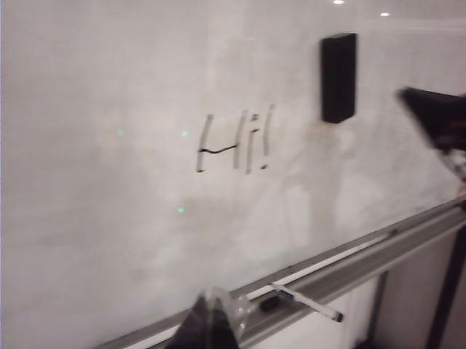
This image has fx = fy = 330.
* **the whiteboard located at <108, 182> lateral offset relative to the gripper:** 5.2in to the left.
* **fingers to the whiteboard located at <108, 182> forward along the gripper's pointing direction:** 9.5in.
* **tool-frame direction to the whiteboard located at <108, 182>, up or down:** Down.
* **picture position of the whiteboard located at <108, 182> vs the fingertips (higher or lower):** Higher.
